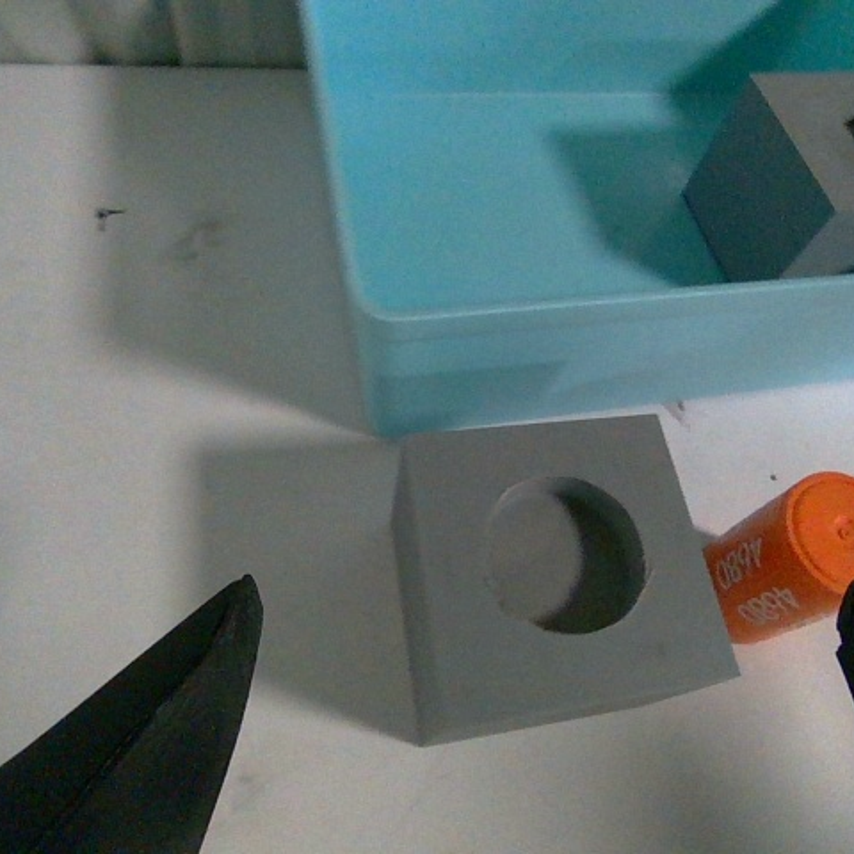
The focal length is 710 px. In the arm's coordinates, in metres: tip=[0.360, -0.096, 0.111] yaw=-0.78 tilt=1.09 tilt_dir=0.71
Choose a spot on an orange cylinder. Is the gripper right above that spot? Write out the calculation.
Orange cylinder: pixel (781, 570)
Going straight down, the gripper lands at: (433, 720)
Error right in the image ≈ 0.115 m
Error up in the image ≈ 0.053 m
Image right, in the arm's axes = (cos(yaw), sin(yaw)) = (cos(-0.78), sin(-0.78)) = (0.711, -0.703)
Image up, in the arm's axes = (-sin(yaw), cos(yaw)) = (0.703, 0.711)
Move = error right · image right + error up · image up = 0.115 · (0.711, -0.703) + 0.053 · (0.703, 0.711) = (0.119, -0.043) m
New position = tip + move = (0.360, -0.096) + (0.119, -0.043) = (0.479, -0.139) m
Distance to move = √(0.119² + (-0.043)²) = 0.127 m
Lined up (within 0.02 m)? 0.127 ≥ 0.02, so no
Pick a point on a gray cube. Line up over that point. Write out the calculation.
Gray cube: pixel (821, 169)
Going straight down, the gripper lands at: (433, 720)
Error right in the image ≈ 0.160 m
Error up in the image ≈ 0.233 m
Image right, in the arm's axes = (cos(yaw), sin(yaw)) = (cos(-0.78), sin(-0.78)) = (0.711, -0.703)
Image up, in the arm's axes = (-sin(yaw), cos(yaw)) = (0.703, 0.711)
Move = error right · image right + error up · image up = 0.160 · (0.711, -0.703) + 0.233 · (0.703, 0.711) = (0.278, 0.053) m
New position = tip + move = (0.360, -0.096) + (0.278, 0.053) = (0.638, -0.043) m
Distance to move = √(0.278² + 0.053²) = 0.283 m
Lined up before moving (within 0.02 m)? 0.283 ≥ 0.02, so no
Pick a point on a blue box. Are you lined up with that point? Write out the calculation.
Blue box: pixel (516, 143)
Going straight down, the gripper lands at: (433, 720)
Error right in the image ≈ 0.041 m
Error up in the image ≈ 0.325 m
Image right, in the arm's axes = (cos(yaw), sin(yaw)) = (cos(-0.78), sin(-0.78)) = (0.711, -0.703)
Image up, in the arm's axes = (-sin(yaw), cos(yaw)) = (0.703, 0.711)
Move = error right · image right + error up · image up = 0.041 · (0.711, -0.703) + 0.325 · (0.703, 0.711) = (0.258, 0.202) m
New position = tip + move = (0.360, -0.096) + (0.258, 0.202) = (0.618, 0.106) m
Distance to move = √(0.258² + 0.202²) = 0.328 m
Lined up (within 0.02 m)? 0.328 ≥ 0.02, so no
